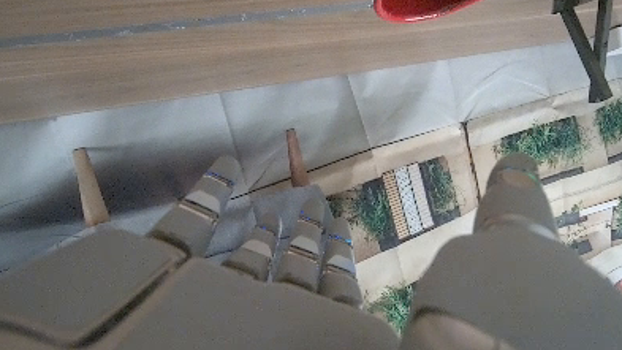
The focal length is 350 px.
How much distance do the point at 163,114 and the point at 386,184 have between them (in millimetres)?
411

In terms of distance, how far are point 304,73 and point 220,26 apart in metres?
0.236

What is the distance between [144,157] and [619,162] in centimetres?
109.2

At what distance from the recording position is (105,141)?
0.629m

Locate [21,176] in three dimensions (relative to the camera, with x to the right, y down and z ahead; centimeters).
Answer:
(-44.1, 0.6, 60.5)

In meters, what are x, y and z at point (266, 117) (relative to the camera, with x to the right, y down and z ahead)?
(-0.077, -0.094, 0.671)

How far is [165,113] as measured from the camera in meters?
0.642

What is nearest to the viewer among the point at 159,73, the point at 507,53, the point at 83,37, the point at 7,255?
the point at 83,37

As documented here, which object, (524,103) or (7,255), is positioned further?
(524,103)

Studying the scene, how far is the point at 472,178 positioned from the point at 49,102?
2.460 feet

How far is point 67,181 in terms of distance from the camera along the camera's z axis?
620 millimetres

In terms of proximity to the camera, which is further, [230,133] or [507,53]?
[507,53]

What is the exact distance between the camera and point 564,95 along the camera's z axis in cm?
79.1

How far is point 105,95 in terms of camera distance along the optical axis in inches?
21.59

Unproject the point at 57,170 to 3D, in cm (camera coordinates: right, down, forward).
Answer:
(-39.7, -0.3, 61.8)

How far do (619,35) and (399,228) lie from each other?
664 millimetres

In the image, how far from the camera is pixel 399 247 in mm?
668

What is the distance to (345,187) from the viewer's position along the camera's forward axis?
65.6 centimetres

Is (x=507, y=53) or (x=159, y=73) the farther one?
(x=507, y=53)

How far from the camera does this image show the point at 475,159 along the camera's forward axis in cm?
75.4

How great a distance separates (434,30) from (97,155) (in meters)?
0.573

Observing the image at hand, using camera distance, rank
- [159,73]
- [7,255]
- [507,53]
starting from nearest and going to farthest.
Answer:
[159,73] → [7,255] → [507,53]

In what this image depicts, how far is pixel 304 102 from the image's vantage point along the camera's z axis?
2.226ft
